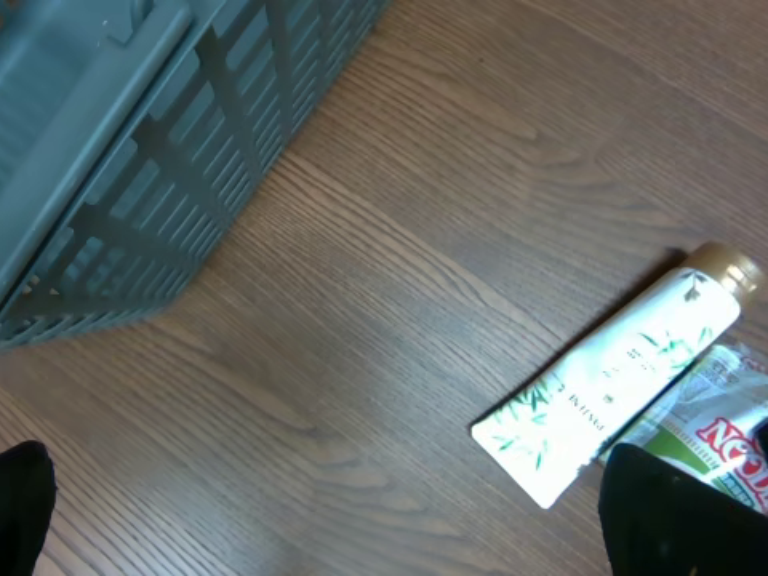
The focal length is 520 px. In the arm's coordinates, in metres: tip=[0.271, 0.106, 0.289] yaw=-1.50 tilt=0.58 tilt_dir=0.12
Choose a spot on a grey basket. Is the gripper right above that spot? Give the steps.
Grey basket: at (26, 197)
Going straight down, the gripper lands at: (329, 381)
Gap right in the picture: about -0.080 m
Gap up in the picture: about 0.063 m
Picture right, in the arm's axes = (cos(yaw), sin(yaw)) = (cos(-1.50), sin(-1.50)) = (0.071, -0.997)
Picture up, in the arm's axes = (-sin(yaw), cos(yaw)) = (0.997, 0.071)
Move = gap right * picture right + gap up * picture up = -0.080 * (0.071, -0.997) + 0.063 * (0.997, 0.071) = (0.057, 0.084) m
Goal = tip + move = (0.271, 0.106) + (0.057, 0.084) = (0.328, 0.190) m
Length of the move = sqrt(0.057^2 + 0.084^2) = 0.102 m
Lined up (within 0.02 m)? 0.102 >= 0.02, so no
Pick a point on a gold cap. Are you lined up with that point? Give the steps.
Gold cap: at (717, 258)
Going straight down, the gripper lands at: (329, 381)
Gap right in the picture: about 0.263 m
Gap up in the picture: about 0.088 m
Picture right, in the arm's axes = (cos(yaw), sin(yaw)) = (cos(-1.50), sin(-1.50)) = (0.071, -0.997)
Picture up, in the arm's axes = (-sin(yaw), cos(yaw)) = (0.997, 0.071)
Move = gap right * picture right + gap up * picture up = 0.263 * (0.071, -0.997) + 0.088 * (0.997, 0.071) = (0.106, -0.256) m
Goal = tip + move = (0.271, 0.106) + (0.106, -0.256) = (0.377, -0.150) m
Length of the move = sqrt(0.106^2 + (-0.256)^2) = 0.277 m
Lined up (within 0.02 m)? 0.277 >= 0.02, so no
